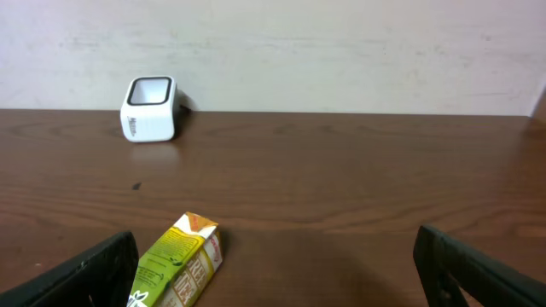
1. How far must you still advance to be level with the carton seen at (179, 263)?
85 millimeters
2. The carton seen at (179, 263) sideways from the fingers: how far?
70 millimeters to the left
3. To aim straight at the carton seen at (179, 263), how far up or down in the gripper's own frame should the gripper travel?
95 millimeters down
